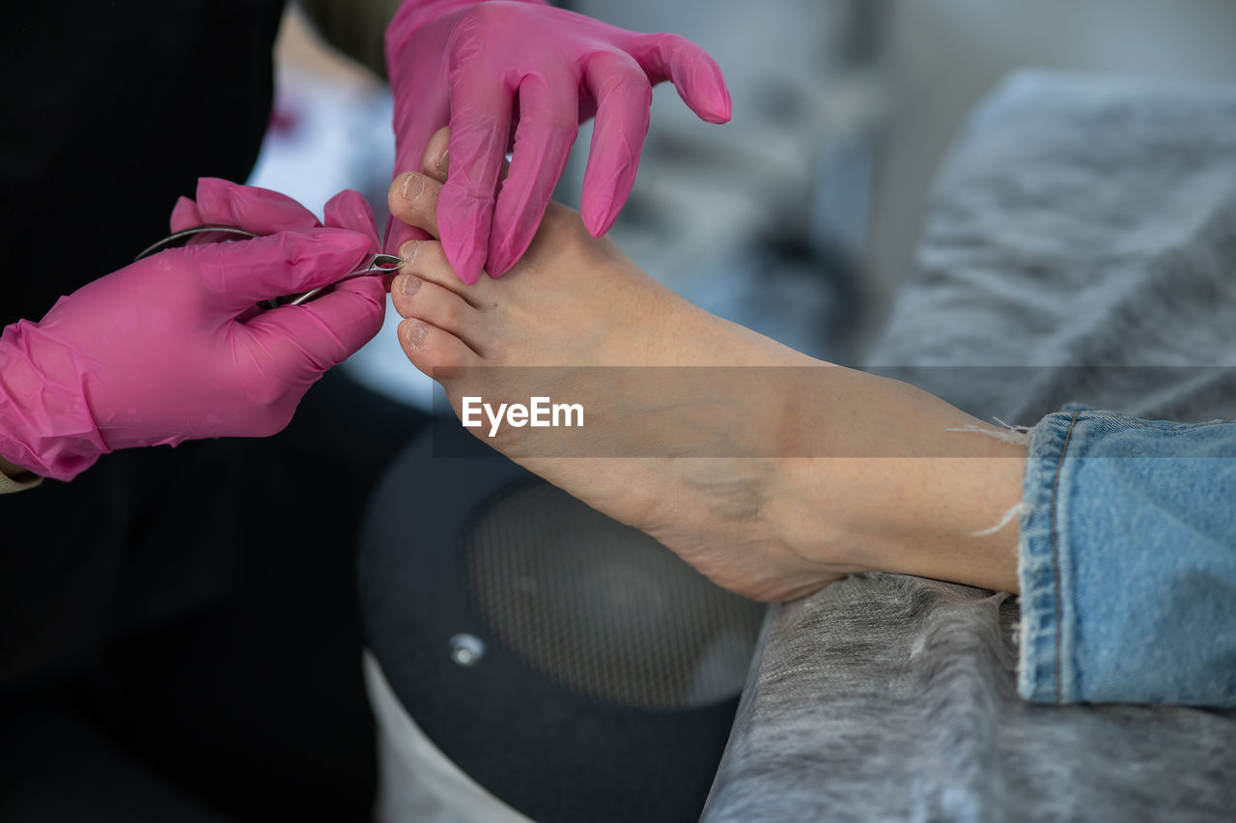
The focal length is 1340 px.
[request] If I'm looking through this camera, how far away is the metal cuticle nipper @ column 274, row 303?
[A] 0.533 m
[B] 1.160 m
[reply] A
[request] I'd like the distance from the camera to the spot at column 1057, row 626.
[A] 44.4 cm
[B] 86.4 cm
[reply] A
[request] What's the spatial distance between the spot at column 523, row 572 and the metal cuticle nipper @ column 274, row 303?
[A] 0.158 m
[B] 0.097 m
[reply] A
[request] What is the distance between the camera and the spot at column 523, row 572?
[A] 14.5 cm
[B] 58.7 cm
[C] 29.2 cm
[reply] B
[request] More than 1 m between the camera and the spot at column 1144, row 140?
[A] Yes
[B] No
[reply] B
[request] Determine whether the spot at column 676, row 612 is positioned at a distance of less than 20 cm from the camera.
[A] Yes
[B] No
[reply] B
